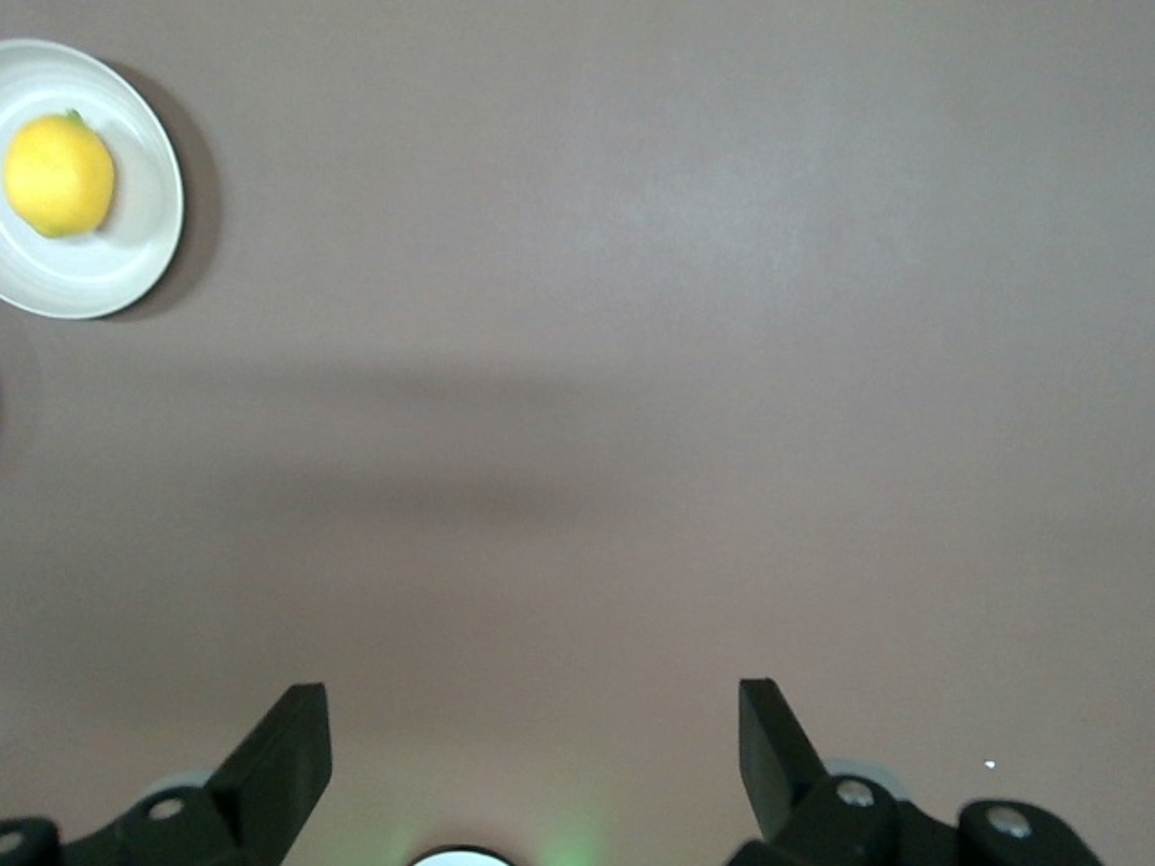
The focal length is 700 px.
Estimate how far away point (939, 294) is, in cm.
54.5
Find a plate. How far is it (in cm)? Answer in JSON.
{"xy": [91, 275], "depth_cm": 55.1}
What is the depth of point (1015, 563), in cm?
59.0
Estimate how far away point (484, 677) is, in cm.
62.6
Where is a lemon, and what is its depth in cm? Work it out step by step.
Position in the image: (58, 163)
Edge pixels: (48, 115), (68, 234)
Apparent span = √((68 - 48)² + (234 - 115)²) = 121 px
True span ≈ 8.2 cm
Depth = focal length × true span / apparent span = 700 × 8.2 / 121 = 47.4 cm
